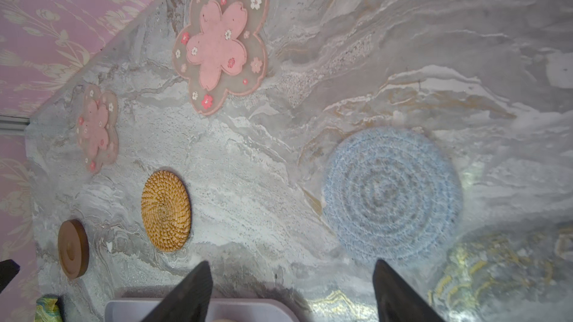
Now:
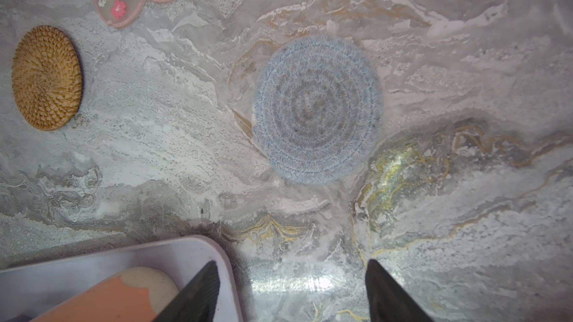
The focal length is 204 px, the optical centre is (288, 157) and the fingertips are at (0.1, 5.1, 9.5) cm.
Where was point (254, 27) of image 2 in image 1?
[321, 116]
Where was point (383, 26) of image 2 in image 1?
[457, 117]
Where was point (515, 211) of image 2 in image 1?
out of view
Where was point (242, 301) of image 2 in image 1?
out of view
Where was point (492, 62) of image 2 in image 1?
out of view
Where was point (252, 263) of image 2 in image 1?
out of view
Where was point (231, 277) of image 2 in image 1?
out of view
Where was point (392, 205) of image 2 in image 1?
[478, 303]
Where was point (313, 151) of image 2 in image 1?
[385, 238]
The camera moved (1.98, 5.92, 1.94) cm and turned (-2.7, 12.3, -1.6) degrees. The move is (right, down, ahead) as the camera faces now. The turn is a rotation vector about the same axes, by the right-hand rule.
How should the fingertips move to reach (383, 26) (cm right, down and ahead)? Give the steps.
Match in image 1: (457, 117)
Lens distortion: small
With the camera's turn undone = (457, 117) rotated by (2.7, -12.3, 1.6) degrees = (396, 117)
Disparity in y = 117 − 26 = 91 px
Pixels from centre = 117 − 157 = -40 px
Depth = (focal length × move down − pixels from centre × move ahead) ÷ disparity = (204 × 5.92 − (-40) × 1.94) ÷ 91 = (1207.68 − (-77.6)) ÷ 91 = 1285.28 ÷ 91 = 14.1 cm
Right of the camera ≈ 6.6 cm
Down from the camera ≈ -8.4 cm
From the fingertips = (right, down, depth) − fingertips = (6.6, -8.4, 14.1) − (0.1, 5.1, 9.5) = (6.5, -13.5, 4.6) cm
Between the fingers? no
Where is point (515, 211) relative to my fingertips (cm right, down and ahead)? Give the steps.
Match in image 1: out of view, so can't triangulate
Estimated depth ≈ 13.8 cm
Right of the camera ≈ 15.4 cm
Down from the camera ≈ 3.4 cm
From the fingertips = (right, down, depth) − fingertips = (15.4, 3.4, 13.8) − (0.1, 5.1, 9.5) = (15.3, -1.7, 4.3) cm
Between the fingers? no
